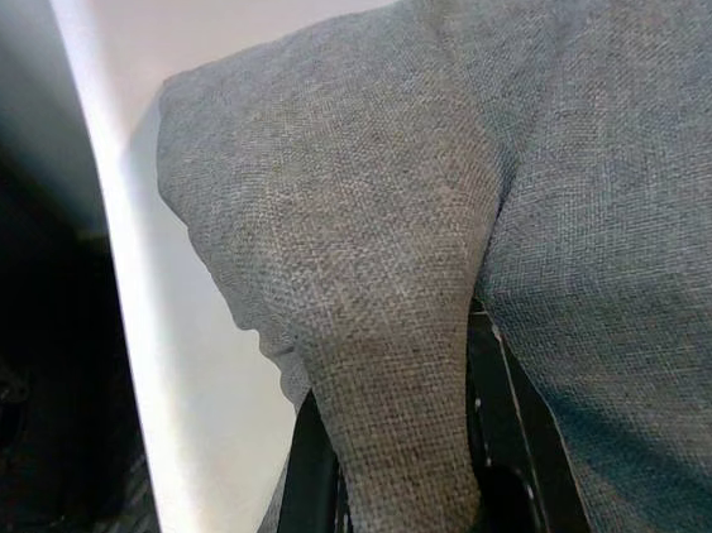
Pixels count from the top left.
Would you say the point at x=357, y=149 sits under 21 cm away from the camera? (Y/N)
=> Y
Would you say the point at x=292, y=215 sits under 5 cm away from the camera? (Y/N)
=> N
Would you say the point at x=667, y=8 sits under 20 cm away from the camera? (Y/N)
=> Y
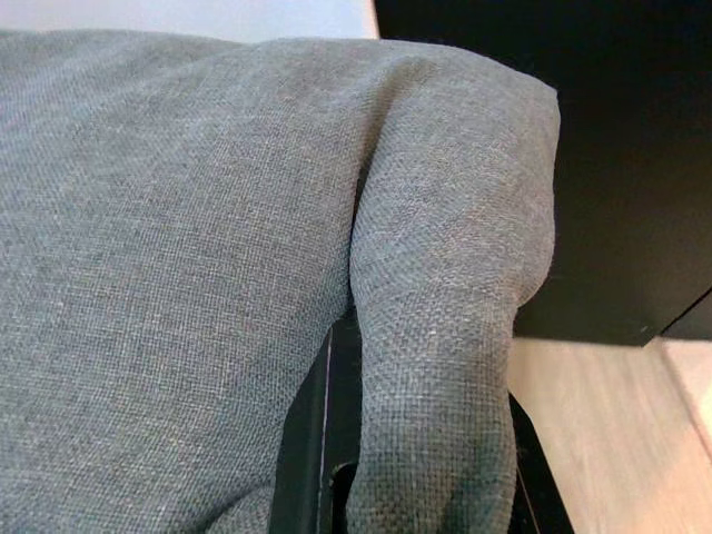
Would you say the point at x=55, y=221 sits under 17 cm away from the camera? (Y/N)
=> Y
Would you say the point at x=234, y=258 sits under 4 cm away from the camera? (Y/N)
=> N
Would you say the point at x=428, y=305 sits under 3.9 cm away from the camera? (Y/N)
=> N
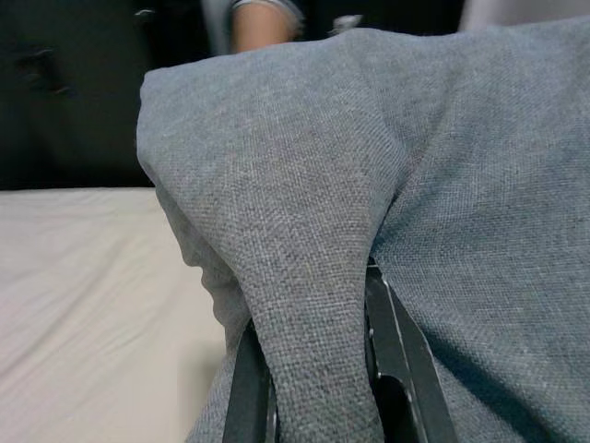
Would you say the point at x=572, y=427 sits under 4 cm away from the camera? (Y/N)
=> N
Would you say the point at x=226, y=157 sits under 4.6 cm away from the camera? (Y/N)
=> N
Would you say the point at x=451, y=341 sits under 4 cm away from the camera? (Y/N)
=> N
